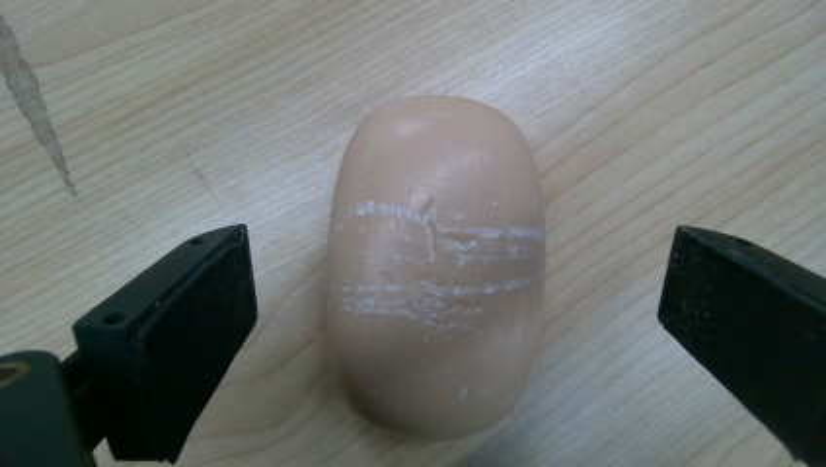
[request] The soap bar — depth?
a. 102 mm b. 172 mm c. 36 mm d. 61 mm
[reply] a
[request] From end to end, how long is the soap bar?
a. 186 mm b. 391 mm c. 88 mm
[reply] c
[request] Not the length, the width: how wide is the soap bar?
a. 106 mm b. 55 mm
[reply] b
